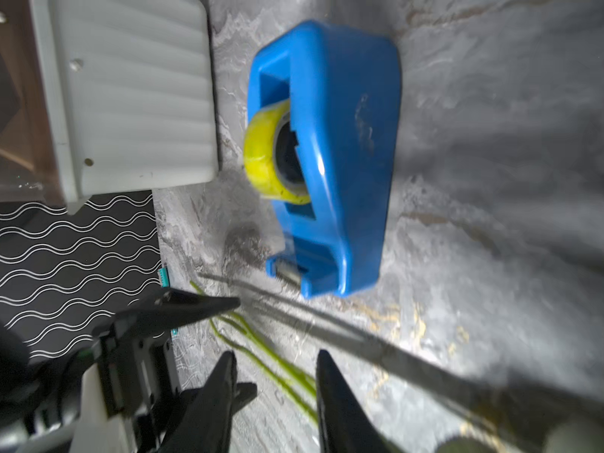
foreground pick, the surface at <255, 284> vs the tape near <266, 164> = tape near <266, 164>
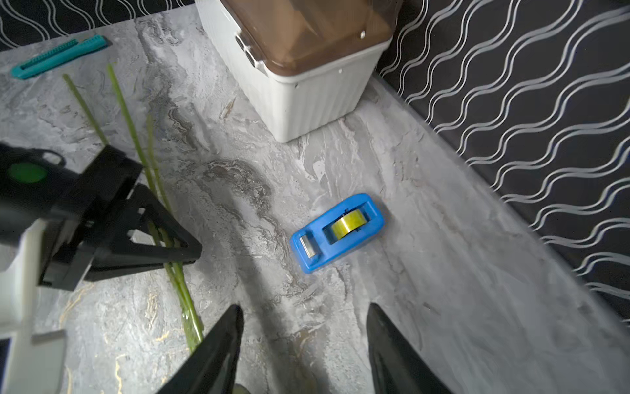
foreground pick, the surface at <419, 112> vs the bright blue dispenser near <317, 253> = bright blue dispenser near <317, 253>
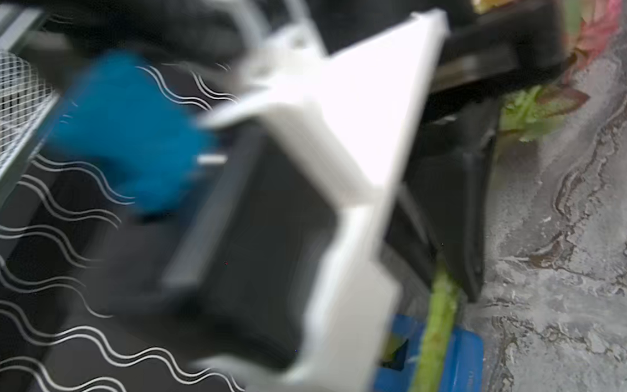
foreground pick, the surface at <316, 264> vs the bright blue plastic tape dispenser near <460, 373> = surface at <316, 264>
